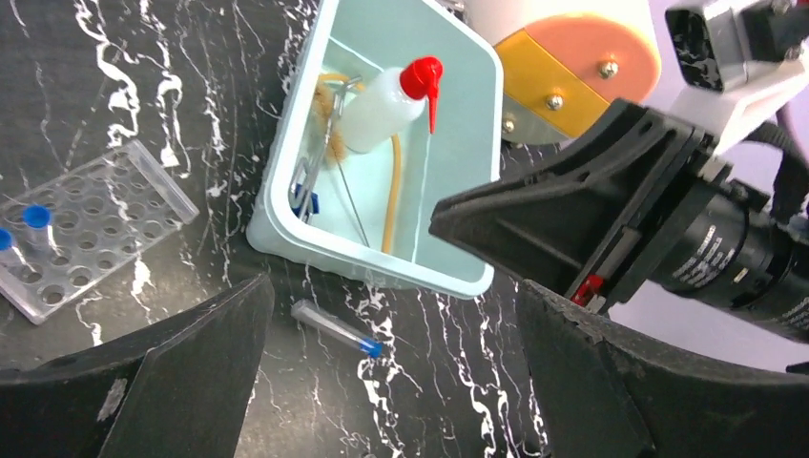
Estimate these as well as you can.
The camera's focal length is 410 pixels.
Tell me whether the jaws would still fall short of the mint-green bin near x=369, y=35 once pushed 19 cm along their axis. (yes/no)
Yes
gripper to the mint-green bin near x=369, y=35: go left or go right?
Left for the mint-green bin near x=369, y=35.
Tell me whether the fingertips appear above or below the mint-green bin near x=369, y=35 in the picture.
In the picture, the fingertips are below the mint-green bin near x=369, y=35.
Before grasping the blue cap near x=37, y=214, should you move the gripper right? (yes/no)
No
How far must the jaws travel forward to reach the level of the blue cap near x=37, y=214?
About 3.2 in.
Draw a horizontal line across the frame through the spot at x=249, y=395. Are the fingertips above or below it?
In the frame, the fingertips are above the spot at x=249, y=395.
